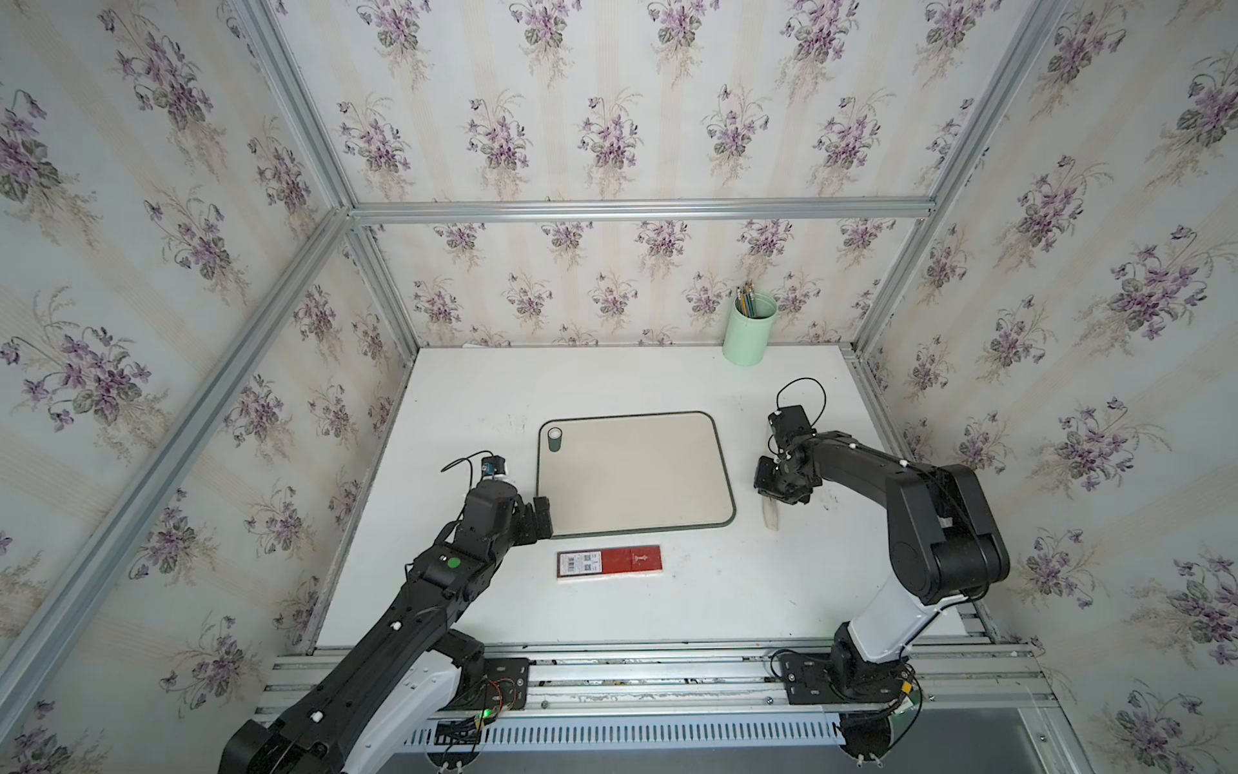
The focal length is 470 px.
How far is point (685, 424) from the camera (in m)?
1.067
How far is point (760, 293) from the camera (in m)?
1.141
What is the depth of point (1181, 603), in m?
0.596
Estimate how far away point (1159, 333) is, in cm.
62.2
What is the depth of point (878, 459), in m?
0.588
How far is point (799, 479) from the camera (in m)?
0.787
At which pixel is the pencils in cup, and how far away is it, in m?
(745, 301), 1.109 m
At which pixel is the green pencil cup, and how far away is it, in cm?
(746, 341), 114.4 cm
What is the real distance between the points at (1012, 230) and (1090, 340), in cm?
23.9
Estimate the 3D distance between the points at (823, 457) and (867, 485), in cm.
9.2
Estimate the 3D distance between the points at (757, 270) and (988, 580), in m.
0.796
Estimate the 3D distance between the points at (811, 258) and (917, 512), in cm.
75.8
